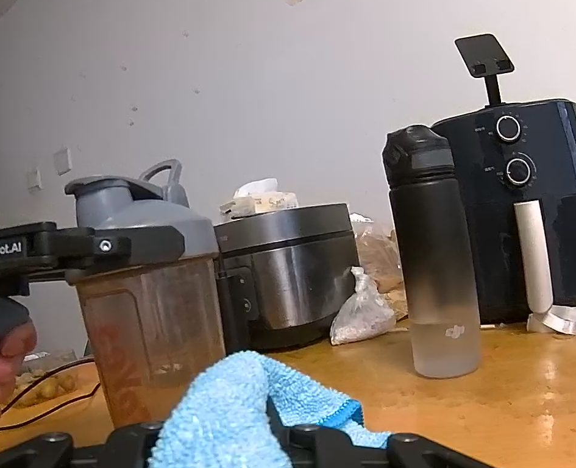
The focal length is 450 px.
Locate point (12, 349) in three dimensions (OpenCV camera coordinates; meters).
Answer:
(-0.159, 0.064, 0.222)

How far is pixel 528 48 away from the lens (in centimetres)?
89.8

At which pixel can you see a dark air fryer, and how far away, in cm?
(551, 202), 52.9 cm

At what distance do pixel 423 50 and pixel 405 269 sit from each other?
78.1 centimetres

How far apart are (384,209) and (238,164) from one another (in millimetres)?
433

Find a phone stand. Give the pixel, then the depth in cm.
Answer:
[485, 62], 57.8 cm

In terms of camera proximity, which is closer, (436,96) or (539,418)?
(539,418)

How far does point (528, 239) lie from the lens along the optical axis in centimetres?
48.9

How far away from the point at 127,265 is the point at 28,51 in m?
2.047

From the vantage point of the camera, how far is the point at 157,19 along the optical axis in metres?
1.364

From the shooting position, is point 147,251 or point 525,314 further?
point 525,314

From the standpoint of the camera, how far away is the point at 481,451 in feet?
0.847

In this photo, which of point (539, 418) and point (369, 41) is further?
point (369, 41)

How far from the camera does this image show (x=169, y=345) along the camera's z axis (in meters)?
0.236

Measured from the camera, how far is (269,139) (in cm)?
121.6

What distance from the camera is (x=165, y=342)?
0.773 feet

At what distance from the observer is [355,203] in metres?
1.121

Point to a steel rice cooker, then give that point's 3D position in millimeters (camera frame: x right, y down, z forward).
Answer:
(289, 268), at (2, 49, 648)

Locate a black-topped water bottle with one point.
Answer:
(436, 250)

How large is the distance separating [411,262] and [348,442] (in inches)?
14.34

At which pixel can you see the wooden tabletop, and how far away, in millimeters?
[533, 421], 278 millimeters

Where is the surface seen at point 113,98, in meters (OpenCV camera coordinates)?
(-0.598, -0.496, 1.472)
